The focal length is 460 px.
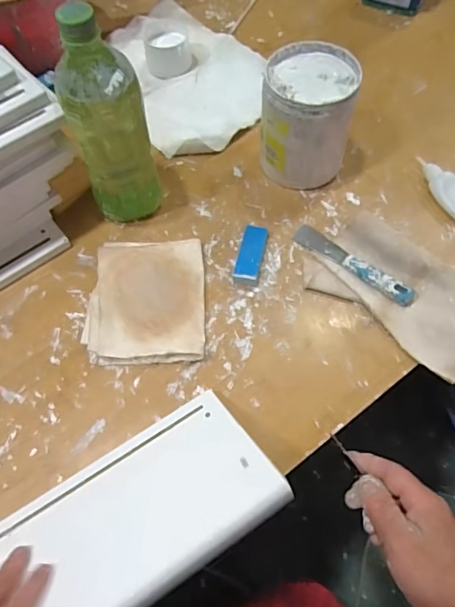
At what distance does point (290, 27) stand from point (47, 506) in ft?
2.250

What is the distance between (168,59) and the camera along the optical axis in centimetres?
62.4

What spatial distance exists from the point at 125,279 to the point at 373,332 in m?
0.257

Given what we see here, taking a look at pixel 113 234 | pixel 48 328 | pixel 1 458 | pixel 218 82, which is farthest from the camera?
pixel 218 82

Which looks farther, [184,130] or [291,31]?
[291,31]

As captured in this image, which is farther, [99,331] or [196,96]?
[196,96]

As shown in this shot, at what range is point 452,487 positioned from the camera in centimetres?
109.2

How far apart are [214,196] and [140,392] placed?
0.805 feet

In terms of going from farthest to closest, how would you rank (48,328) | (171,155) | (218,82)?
1. (218,82)
2. (171,155)
3. (48,328)

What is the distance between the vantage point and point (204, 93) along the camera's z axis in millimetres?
630

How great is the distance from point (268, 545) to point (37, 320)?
806mm

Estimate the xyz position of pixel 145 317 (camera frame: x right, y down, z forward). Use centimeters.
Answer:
(-8.2, 1.4, 46.5)

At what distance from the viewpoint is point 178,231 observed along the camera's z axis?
20.58 inches

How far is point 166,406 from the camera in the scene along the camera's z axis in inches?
16.84

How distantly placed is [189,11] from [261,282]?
48.5 centimetres

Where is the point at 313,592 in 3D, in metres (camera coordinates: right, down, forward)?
(0.113, 0.379, 0.609)

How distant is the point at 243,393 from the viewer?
43.3 centimetres

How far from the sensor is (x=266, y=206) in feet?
1.751

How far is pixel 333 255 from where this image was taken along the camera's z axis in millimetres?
496

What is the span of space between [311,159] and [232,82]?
0.702ft

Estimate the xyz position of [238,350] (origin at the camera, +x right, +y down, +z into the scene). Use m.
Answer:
(0.011, 0.046, 0.453)

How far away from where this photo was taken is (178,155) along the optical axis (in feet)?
1.871

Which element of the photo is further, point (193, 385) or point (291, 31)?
point (291, 31)
